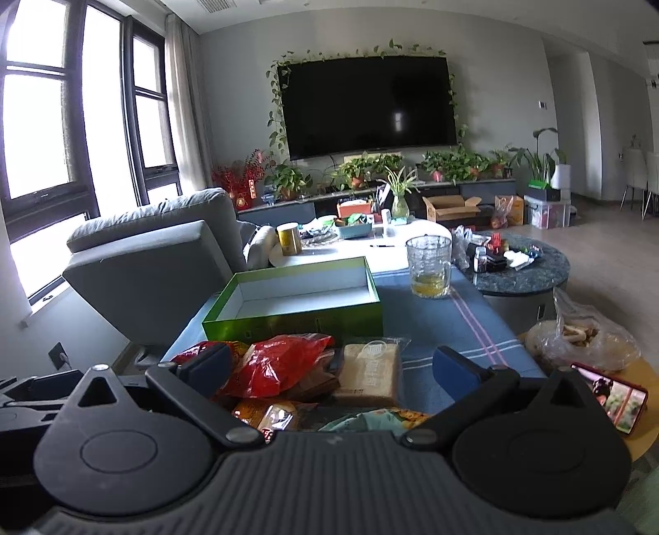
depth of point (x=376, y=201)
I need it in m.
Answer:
Estimated at 1.543 metres.
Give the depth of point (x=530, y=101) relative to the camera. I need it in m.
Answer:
About 2.490 metres from the camera.
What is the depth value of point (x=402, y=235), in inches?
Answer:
It's roughly 50.1 inches from the lens.
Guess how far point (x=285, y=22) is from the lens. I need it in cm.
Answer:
Estimated at 213.5 centimetres.
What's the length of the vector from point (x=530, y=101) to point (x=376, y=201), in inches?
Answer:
Close to 106.4 inches.
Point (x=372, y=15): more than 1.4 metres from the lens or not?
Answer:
Yep
